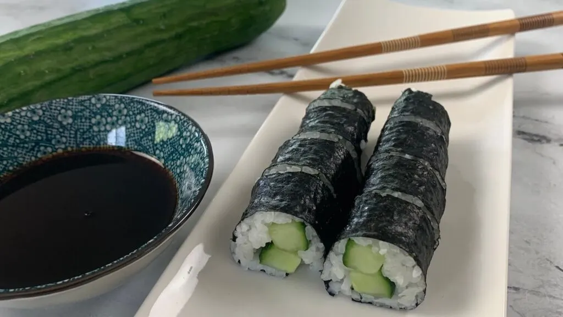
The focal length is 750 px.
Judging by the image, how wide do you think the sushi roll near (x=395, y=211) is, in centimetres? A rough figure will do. 3 cm
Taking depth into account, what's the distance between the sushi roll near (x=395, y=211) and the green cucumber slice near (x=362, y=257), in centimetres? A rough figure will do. 2 cm
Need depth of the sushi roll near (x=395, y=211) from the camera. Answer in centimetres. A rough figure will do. 25 cm
